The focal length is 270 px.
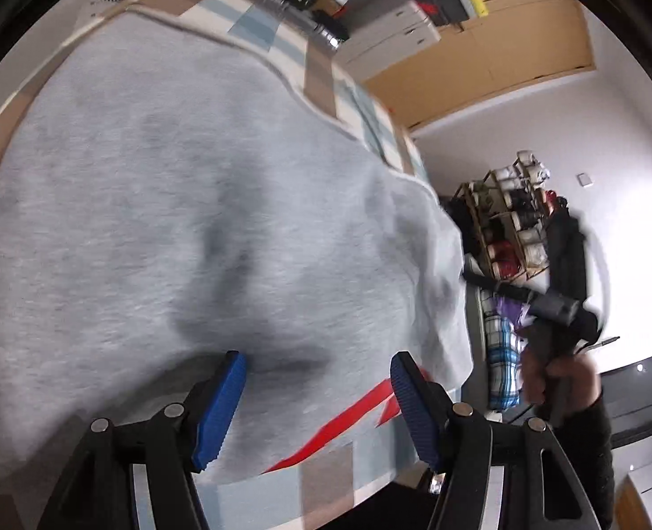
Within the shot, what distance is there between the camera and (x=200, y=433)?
6.2 cm

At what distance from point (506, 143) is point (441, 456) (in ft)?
7.64

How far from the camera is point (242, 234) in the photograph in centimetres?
13.6

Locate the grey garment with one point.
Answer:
(162,216)

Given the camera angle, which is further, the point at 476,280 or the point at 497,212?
the point at 497,212

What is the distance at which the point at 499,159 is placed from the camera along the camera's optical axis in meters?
1.66

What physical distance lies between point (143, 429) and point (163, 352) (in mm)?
41

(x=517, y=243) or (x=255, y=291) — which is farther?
(x=517, y=243)

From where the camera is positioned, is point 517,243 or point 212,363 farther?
point 517,243

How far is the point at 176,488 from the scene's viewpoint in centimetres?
4.0

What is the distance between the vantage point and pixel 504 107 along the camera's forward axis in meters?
1.70

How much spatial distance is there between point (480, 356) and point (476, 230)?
3.519 ft

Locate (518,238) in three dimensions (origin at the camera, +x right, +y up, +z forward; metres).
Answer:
(1.003, 0.159, 1.179)

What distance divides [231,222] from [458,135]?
2.40m

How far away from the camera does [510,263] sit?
4.045ft

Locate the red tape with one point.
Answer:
[344,420]

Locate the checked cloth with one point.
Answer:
(327, 473)

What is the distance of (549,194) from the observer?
112.2cm

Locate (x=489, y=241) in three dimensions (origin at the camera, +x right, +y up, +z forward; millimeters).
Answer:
(907, 146, 1334)

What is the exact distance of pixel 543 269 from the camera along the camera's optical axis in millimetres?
1119
